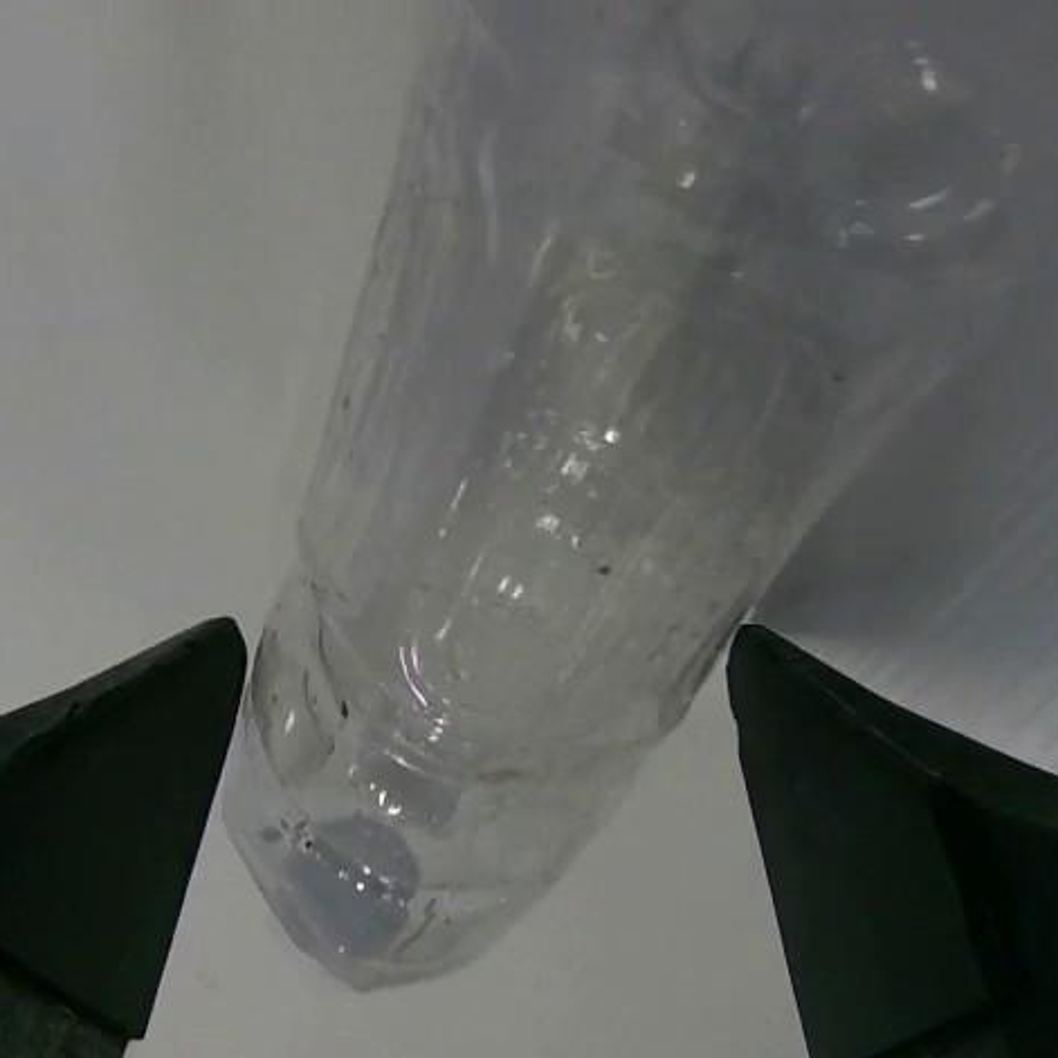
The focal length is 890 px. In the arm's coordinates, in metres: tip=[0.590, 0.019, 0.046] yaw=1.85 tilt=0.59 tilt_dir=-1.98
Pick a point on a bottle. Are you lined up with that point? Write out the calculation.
Bottle: at (692, 236)
Spot straight below the gripper: (503, 623)
Error right in the image ≈ 0.024 m
Error up in the image ≈ 0.066 m
Image right, in the arm's axes = (cos(yaw), sin(yaw)) = (cos(1.85), sin(1.85)) = (-0.276, 0.961)
Image up, in the arm's axes = (-sin(yaw), cos(yaw)) = (-0.961, -0.276)
Move = error right · image right + error up · image up = 0.024 · (-0.276, 0.961) + 0.066 · (-0.961, -0.276) = (-0.070, 0.005) m
New position = tip + move = (0.590, 0.019) + (-0.070, 0.005) = (0.520, 0.024) m
Length of the move = √((-0.070)² + 0.005²) = 0.070 m
Lined up (within 0.02 m)? 0.070 ≥ 0.02, so no
